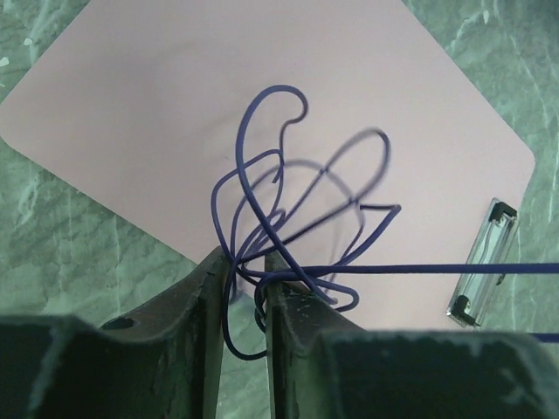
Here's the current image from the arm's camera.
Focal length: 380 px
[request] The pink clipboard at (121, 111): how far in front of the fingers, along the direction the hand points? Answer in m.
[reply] approximately 0.065 metres
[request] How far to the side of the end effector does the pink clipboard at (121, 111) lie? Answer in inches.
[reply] left by 2.3 inches
